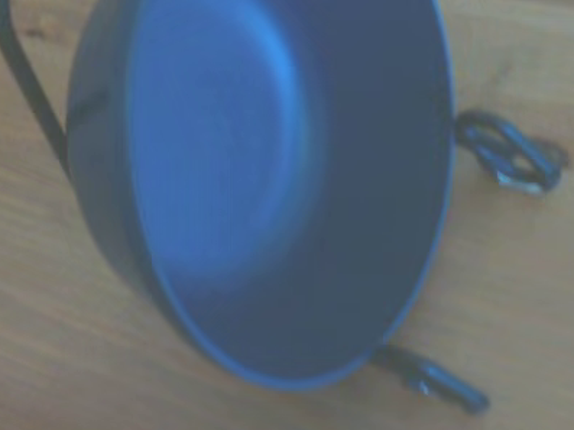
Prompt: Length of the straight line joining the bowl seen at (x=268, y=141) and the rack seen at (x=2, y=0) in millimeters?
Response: The distance from the bowl seen at (x=268, y=141) to the rack seen at (x=2, y=0) is 106 millimetres.

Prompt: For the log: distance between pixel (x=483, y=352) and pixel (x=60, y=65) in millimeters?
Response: Pixel (x=483, y=352) and pixel (x=60, y=65) sit about 186 millimetres from each other.

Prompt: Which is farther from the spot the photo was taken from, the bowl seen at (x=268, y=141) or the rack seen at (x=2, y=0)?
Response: Between the bowl seen at (x=268, y=141) and the rack seen at (x=2, y=0), the object deeper in the scene is the bowl.

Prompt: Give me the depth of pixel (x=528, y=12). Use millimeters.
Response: In this image, the depth of pixel (x=528, y=12) is roughly 312 millimetres.

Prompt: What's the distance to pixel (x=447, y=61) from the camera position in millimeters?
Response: Along the camera's viewing axis, pixel (x=447, y=61) is 275 millimetres out.

